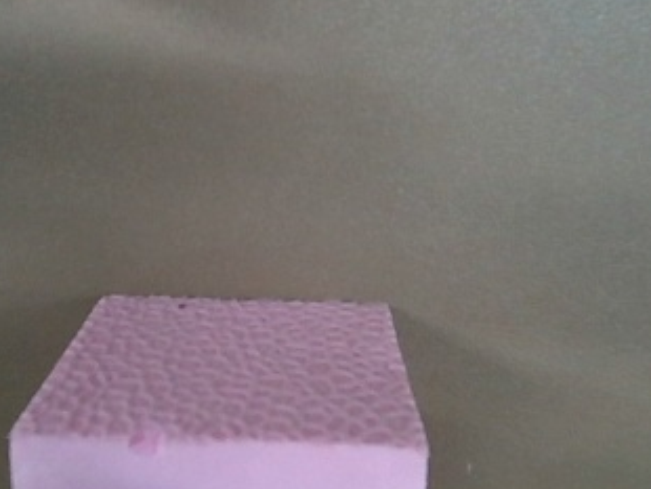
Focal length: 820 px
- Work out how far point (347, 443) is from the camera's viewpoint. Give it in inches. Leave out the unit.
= 4.5
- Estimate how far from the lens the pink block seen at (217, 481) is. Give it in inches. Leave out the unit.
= 4.5
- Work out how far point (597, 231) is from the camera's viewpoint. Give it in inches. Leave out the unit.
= 6.5
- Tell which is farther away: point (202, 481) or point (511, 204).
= point (511, 204)
